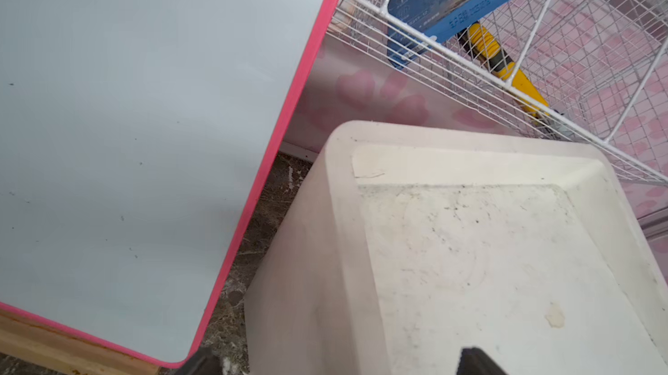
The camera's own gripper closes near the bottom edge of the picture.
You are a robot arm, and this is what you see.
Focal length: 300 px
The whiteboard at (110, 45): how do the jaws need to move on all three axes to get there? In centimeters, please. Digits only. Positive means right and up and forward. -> -10.8, 8.1, 9.5
